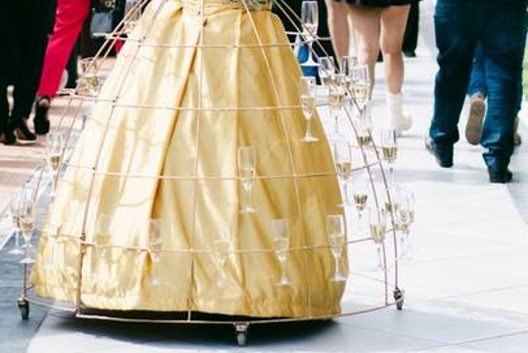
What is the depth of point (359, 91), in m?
7.02
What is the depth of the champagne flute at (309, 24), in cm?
693.4
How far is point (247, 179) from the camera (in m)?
6.46
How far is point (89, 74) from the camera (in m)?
6.96
